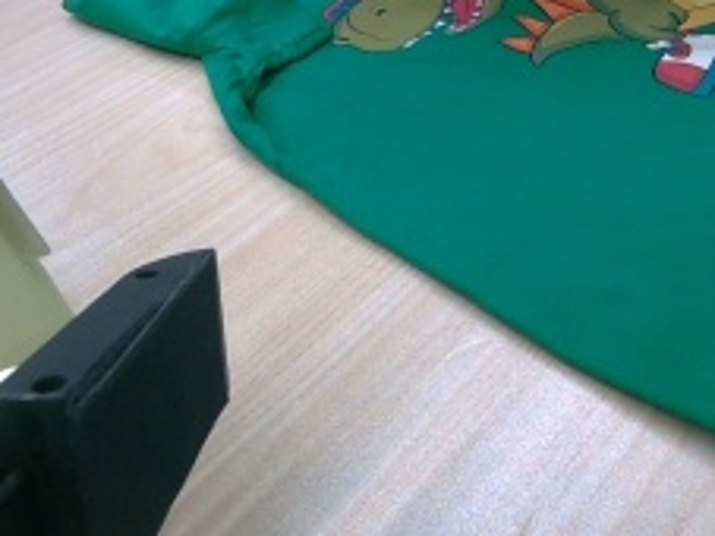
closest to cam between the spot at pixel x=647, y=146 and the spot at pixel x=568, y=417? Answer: spot at pixel x=568, y=417
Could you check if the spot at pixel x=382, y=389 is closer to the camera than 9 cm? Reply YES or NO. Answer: NO
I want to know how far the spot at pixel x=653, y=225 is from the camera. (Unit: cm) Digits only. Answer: 16.3
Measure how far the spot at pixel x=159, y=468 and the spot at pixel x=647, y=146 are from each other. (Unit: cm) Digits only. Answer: 15.6
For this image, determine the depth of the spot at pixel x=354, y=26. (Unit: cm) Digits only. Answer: 27.3
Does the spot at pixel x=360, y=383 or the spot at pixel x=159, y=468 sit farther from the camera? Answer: spot at pixel x=360, y=383
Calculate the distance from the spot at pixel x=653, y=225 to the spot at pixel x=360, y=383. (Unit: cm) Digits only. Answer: 8.1
